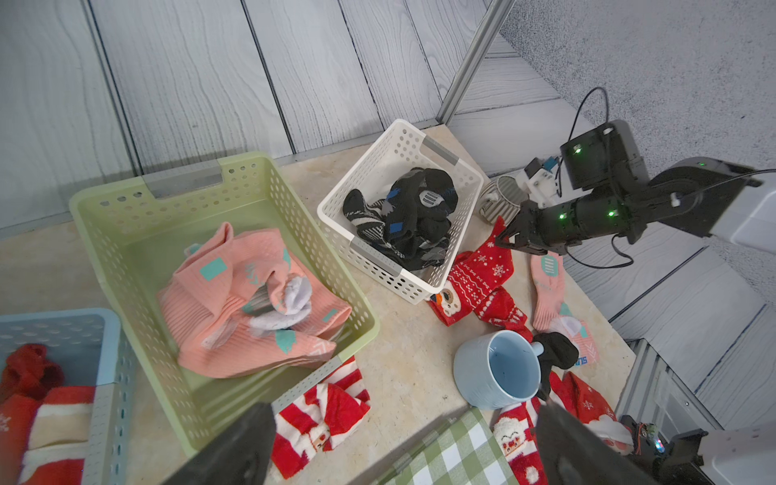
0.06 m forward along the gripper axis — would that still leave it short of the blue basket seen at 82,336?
Yes
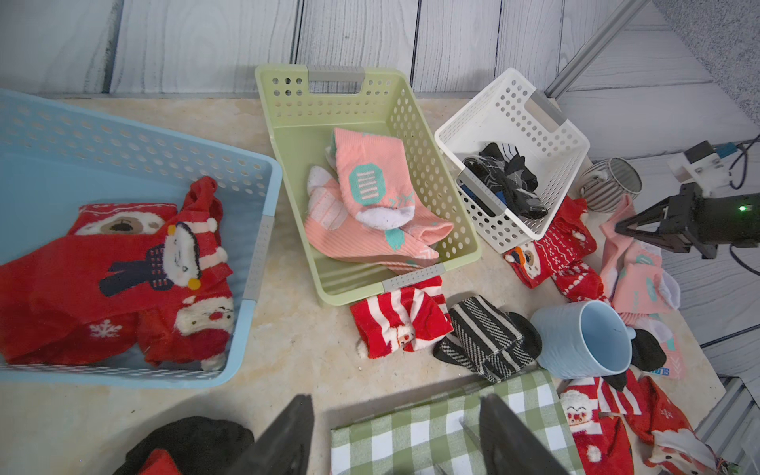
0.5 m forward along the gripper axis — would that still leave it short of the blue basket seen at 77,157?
No
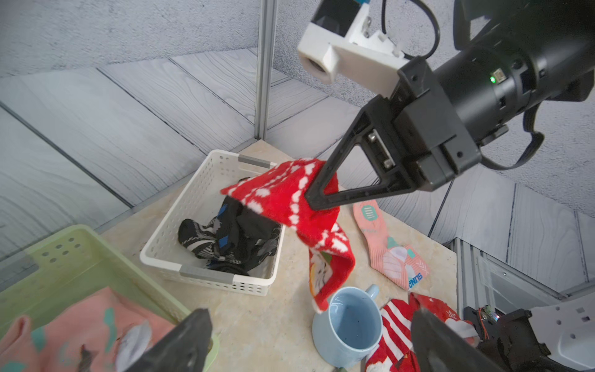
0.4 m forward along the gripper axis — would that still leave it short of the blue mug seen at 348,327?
No
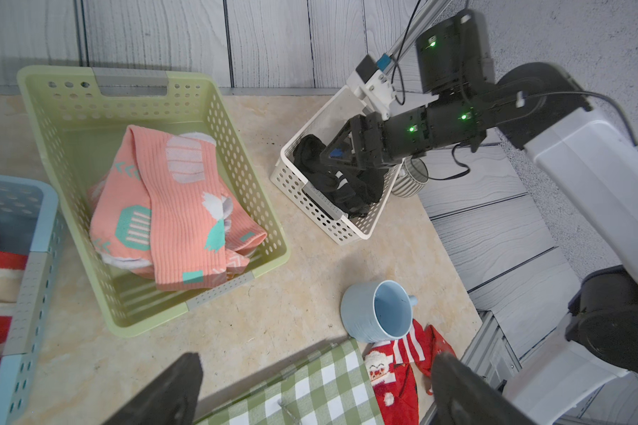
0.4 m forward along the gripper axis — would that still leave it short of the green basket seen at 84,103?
No
